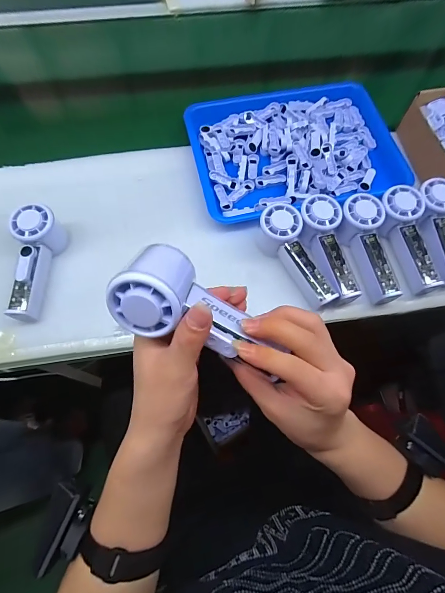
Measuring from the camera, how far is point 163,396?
0.253 metres

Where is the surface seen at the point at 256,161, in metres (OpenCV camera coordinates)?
(0.057, -0.227, 0.539)

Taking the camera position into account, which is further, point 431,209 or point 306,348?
point 431,209

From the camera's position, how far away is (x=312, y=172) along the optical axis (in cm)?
52.2

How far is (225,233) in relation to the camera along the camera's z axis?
1.620ft

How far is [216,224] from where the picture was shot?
49.6cm

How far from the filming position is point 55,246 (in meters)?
0.458

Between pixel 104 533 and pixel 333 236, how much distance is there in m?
0.420

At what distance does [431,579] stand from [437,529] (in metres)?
0.120

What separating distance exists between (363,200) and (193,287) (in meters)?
0.318

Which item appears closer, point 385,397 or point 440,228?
point 440,228

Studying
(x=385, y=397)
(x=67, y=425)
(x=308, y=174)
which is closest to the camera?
(x=308, y=174)

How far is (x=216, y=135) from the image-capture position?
1.769ft

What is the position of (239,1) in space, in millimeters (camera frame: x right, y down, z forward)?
(39, -672, 731)

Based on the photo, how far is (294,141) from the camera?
1.769 feet

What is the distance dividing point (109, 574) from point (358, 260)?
0.450m

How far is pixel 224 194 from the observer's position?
1.685ft

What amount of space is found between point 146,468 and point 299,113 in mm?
603

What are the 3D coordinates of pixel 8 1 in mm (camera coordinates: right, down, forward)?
(-681, -940, 1022)

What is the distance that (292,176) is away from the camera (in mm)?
508

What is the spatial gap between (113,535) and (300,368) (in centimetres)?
21.5

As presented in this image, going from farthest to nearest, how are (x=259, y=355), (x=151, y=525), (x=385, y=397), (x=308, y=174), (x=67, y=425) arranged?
(x=67, y=425)
(x=385, y=397)
(x=308, y=174)
(x=151, y=525)
(x=259, y=355)

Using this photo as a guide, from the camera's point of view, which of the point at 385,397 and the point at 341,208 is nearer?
the point at 341,208
